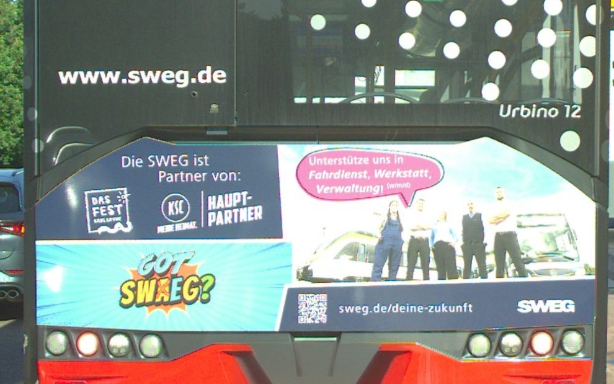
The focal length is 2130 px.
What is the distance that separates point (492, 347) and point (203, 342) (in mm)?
1237

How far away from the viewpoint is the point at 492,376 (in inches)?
359

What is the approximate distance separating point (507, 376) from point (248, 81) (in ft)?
5.51

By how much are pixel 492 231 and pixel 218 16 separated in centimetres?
148

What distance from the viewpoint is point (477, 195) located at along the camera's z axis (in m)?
9.08

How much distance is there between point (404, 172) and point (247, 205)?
0.68 meters

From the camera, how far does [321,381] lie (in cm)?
918

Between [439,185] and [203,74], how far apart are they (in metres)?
1.11

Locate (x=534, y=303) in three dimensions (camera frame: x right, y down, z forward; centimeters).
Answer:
(98, 47, 909)

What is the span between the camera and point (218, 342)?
909 centimetres

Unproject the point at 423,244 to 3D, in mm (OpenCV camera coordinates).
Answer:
(496, 219, 9031)

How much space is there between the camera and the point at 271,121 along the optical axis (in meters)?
9.06

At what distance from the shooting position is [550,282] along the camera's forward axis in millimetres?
9087

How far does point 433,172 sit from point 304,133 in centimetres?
58

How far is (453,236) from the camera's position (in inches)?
356

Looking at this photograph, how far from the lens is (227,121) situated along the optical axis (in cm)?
902

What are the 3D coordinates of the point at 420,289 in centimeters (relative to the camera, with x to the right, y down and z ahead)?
(48, 41, 904)

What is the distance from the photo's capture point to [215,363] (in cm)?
910
